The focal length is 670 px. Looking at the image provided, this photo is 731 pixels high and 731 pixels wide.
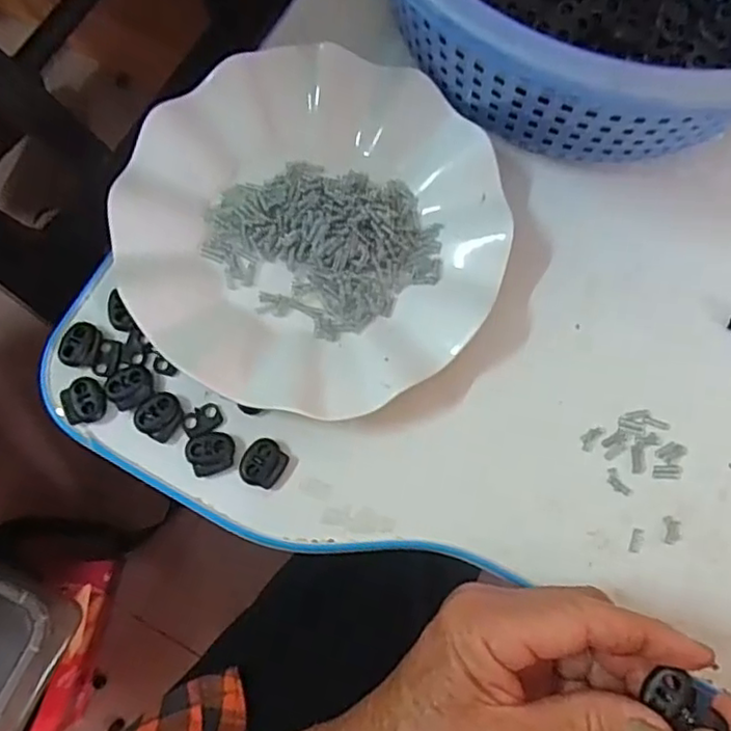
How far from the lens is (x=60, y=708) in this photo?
0.778 m

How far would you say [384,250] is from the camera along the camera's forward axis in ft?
1.050

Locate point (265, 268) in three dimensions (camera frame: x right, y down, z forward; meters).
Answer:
(-0.049, -0.048, 0.326)

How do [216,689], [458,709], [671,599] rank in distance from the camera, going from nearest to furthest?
[458,709], [671,599], [216,689]

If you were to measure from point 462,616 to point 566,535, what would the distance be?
75mm

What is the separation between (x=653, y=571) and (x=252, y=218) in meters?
0.248

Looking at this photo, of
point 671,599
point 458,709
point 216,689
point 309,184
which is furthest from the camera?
point 216,689

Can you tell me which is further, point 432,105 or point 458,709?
point 432,105

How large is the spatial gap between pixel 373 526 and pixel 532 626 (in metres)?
0.084

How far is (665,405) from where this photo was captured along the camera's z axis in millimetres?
317

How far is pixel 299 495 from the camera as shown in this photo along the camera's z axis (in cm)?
30.2

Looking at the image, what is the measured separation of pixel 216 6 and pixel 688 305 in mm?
418

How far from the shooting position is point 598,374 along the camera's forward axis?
0.321 metres

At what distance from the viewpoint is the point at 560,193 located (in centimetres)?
34.7

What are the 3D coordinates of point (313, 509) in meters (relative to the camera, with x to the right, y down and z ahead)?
(-0.024, 0.065, 0.301)

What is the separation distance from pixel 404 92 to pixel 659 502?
23.5cm

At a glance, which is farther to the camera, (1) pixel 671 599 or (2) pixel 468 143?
(2) pixel 468 143

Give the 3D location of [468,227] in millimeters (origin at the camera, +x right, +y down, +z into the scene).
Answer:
(50, -67, 324)

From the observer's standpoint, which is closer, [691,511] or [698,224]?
[691,511]

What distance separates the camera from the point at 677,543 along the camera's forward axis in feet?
0.987

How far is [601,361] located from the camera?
32.3 cm

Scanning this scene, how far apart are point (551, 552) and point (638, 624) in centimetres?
6.0

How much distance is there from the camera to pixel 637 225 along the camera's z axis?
1.130ft
